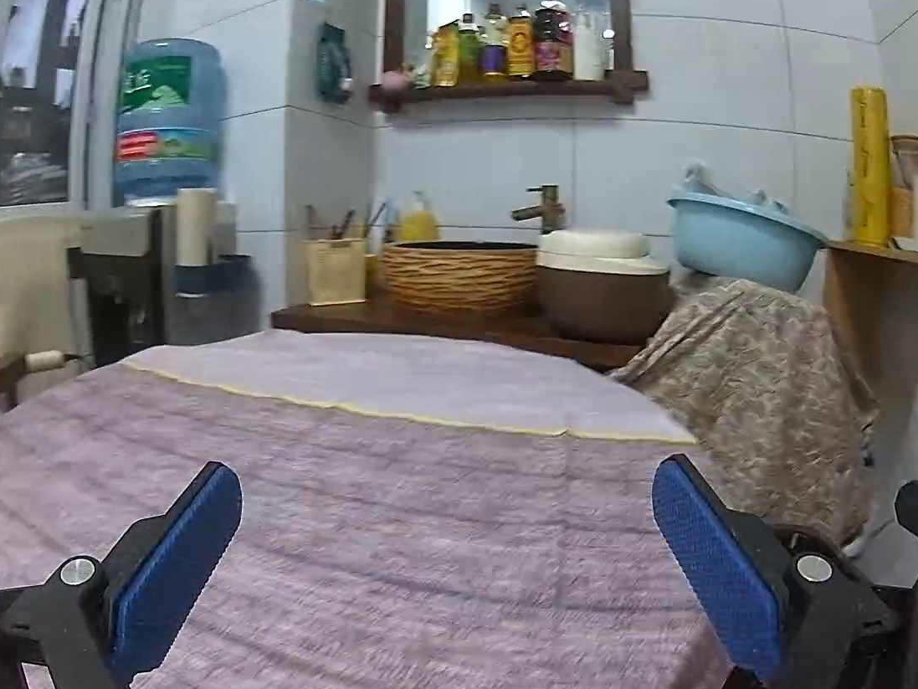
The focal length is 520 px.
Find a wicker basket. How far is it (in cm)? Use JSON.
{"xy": [456, 278], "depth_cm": 96.4}
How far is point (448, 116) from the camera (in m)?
1.335
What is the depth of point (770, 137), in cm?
103.3
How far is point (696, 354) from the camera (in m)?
0.773
